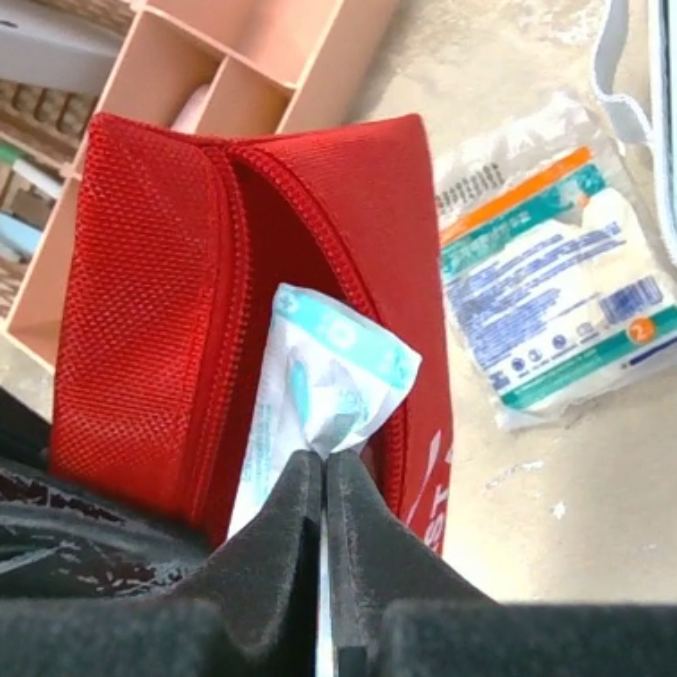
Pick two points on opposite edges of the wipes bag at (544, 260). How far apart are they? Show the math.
Physical span: about 12.5 cm
Edge pixels: (481, 136), (611, 389)
Span in pixels = sqrt((611 - 481)^2 + (389 - 136)^2) = 284 px
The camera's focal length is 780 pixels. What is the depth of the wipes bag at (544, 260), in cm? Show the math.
Distance from the camera = focal length * physical span / span in pixels = 780 * 12.5 / 284 = 34.3 cm
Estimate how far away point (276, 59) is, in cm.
38.1
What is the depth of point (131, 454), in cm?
14.4
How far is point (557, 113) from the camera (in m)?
0.329
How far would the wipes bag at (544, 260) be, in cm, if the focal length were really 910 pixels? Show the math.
Distance from the camera = focal length * physical span / span in pixels = 910 * 12.5 / 284 = 40.1 cm
